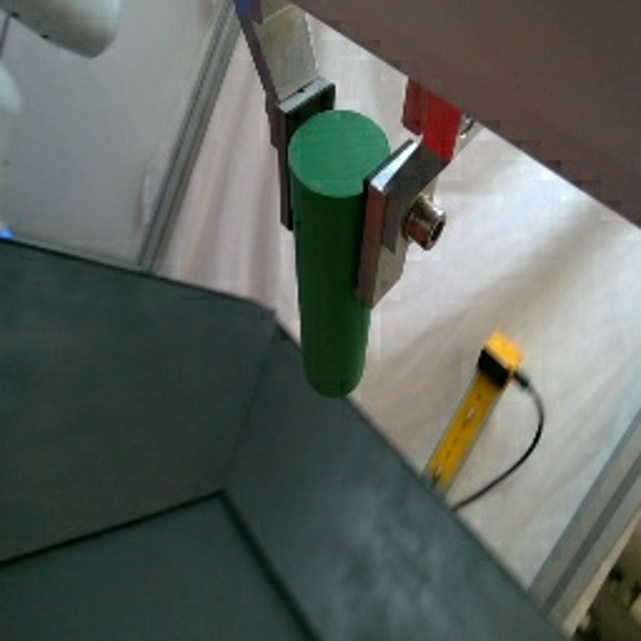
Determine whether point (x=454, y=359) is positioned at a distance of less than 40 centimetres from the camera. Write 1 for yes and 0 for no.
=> 0
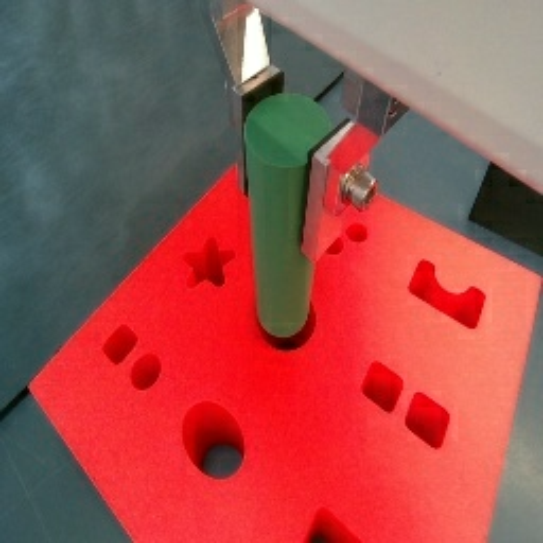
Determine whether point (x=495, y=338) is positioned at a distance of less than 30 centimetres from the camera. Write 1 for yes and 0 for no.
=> 1
